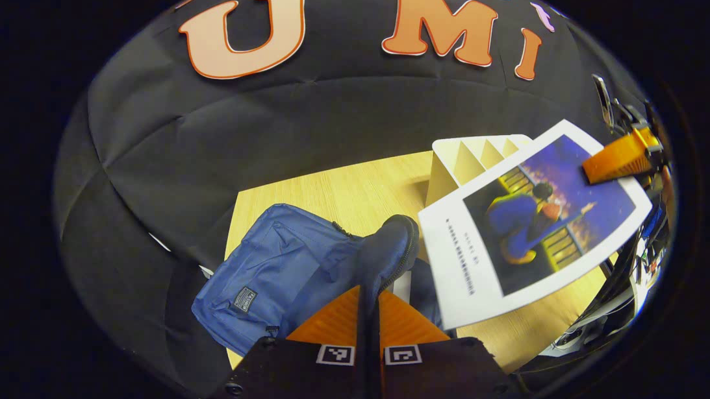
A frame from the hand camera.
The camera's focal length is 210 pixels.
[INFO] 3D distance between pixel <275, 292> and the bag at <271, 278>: 2.8cm
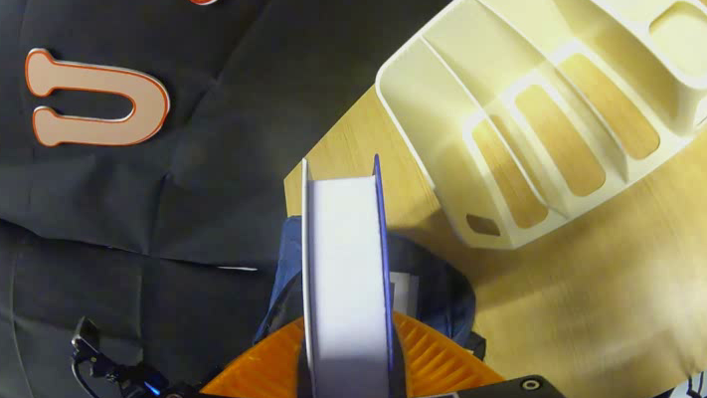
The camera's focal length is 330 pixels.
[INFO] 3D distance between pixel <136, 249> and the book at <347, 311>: 88.6cm
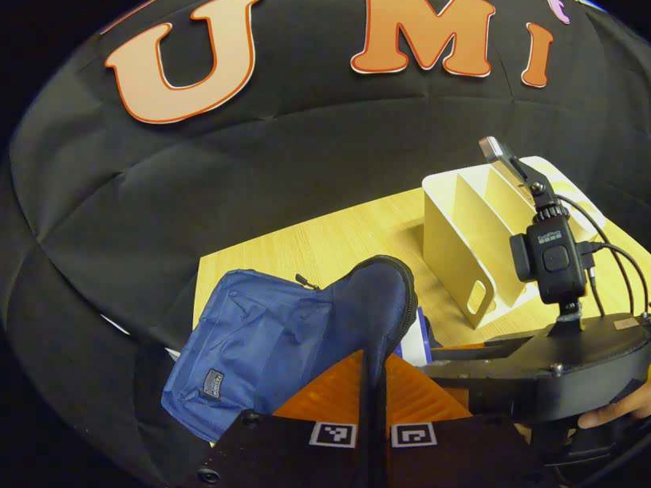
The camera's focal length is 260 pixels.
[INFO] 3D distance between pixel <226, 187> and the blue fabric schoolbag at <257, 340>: 37.8cm
